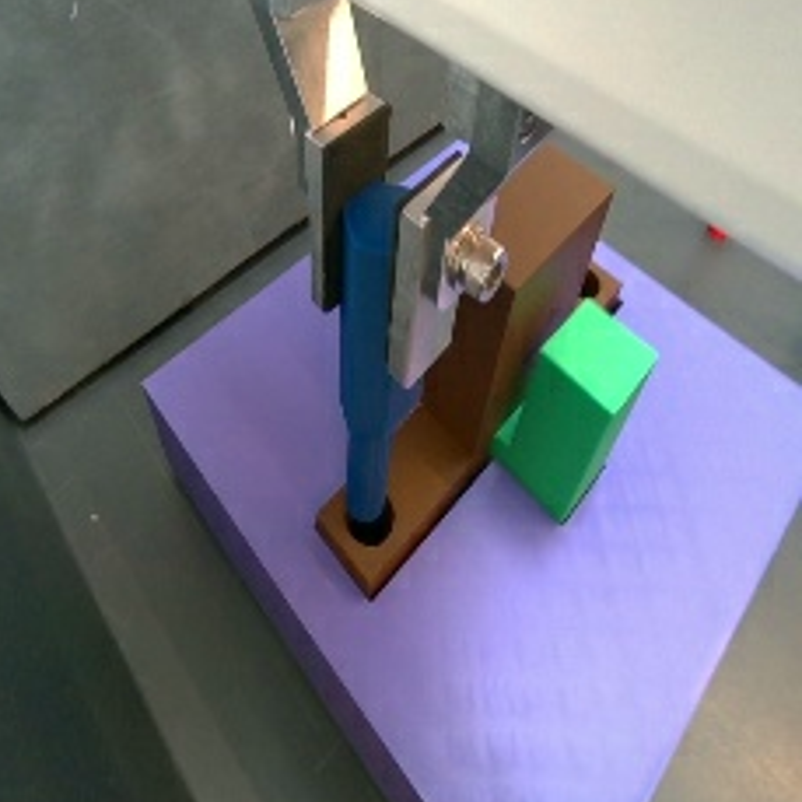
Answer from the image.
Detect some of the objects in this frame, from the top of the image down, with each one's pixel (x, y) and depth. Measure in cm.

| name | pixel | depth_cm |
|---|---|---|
| brown block | [551, 215] | 18.7 |
| green block | [586, 379] | 18.7 |

